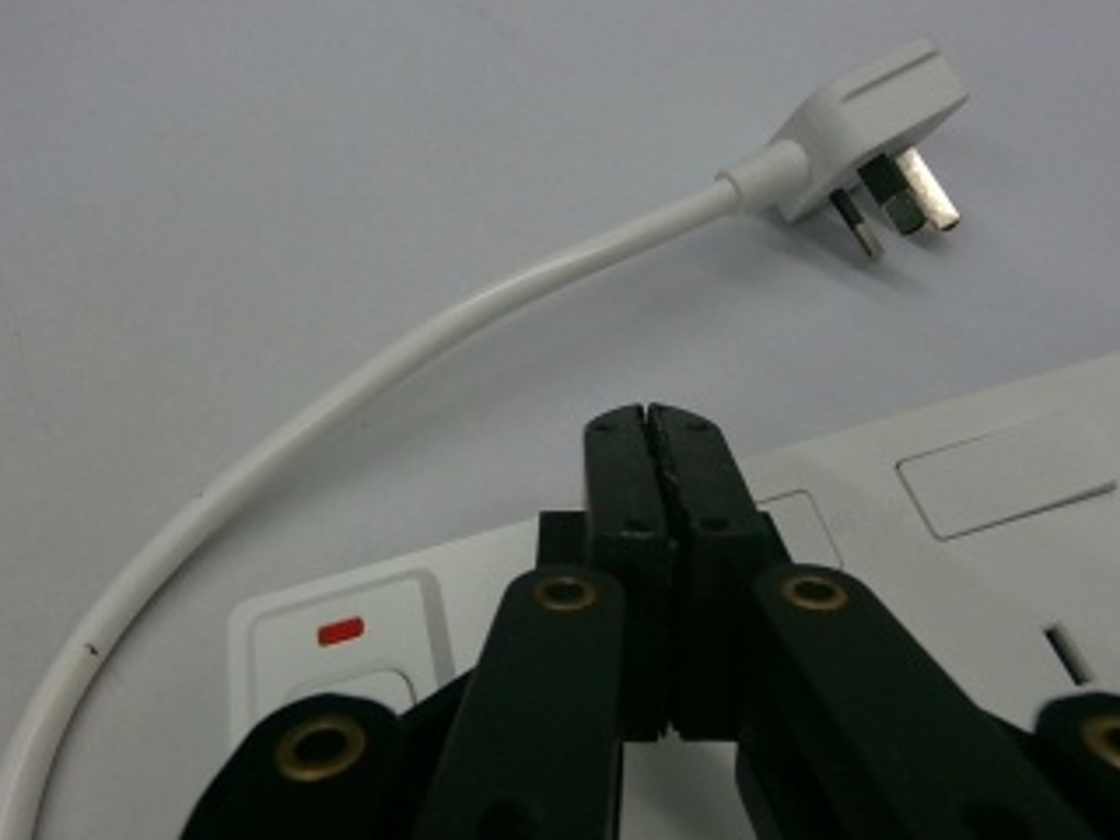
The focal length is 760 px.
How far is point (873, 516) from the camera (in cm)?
11.3
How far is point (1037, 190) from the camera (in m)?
0.178
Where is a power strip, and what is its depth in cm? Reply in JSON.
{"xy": [1072, 516], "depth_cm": 11.1}
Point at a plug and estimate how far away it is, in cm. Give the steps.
Pixel: (855, 131)
Endpoints: (838, 81), (910, 233)
Span in pixels = √((910 − 838)² + (233 − 81)²) = 168 px
True span ≈ 3.4 cm
Distance = focal length × true span / span in pixels = 760 × 3.4 / 168 = 15.4 cm
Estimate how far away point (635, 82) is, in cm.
21.2
